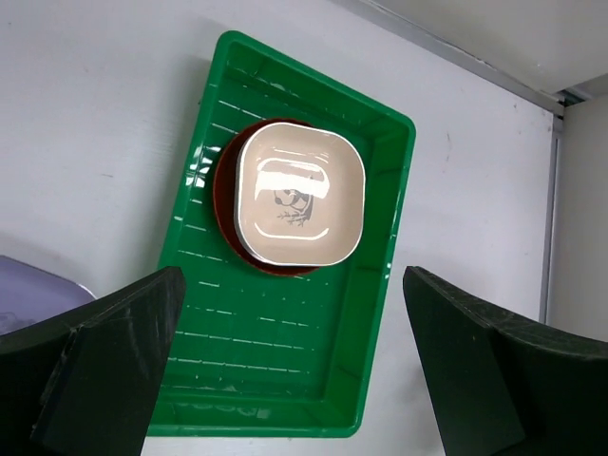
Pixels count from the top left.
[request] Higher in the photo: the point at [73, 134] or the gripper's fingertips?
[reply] In the photo, the point at [73, 134] appears higher than the gripper's fingertips.
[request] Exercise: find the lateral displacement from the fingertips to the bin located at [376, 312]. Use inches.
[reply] Maybe 3.3 inches to the right.
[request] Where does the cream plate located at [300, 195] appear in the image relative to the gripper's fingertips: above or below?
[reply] In the image, the cream plate located at [300, 195] is above the gripper's fingertips.
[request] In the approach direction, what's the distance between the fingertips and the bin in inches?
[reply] I'd say 4.4 inches.
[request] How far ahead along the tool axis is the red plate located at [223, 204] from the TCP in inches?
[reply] Something like 7.2 inches.
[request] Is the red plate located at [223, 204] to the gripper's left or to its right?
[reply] Left for the red plate located at [223, 204].
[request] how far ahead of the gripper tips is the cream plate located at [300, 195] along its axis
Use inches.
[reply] 8.3 inches ahead.
